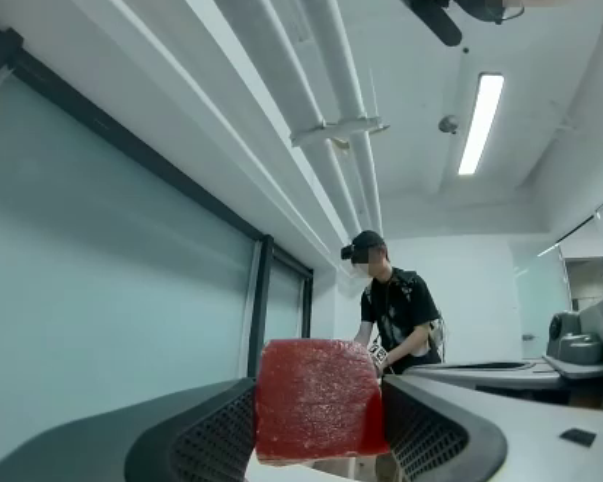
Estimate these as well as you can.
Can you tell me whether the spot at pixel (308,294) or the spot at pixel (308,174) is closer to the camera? the spot at pixel (308,174)
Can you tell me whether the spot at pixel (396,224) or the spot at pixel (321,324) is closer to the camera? the spot at pixel (321,324)
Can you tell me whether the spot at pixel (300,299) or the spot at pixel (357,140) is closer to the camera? the spot at pixel (357,140)
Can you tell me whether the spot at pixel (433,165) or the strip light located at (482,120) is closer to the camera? the strip light located at (482,120)
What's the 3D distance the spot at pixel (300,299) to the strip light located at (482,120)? 8.0 ft
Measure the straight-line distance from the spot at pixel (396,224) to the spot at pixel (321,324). 6.7 ft
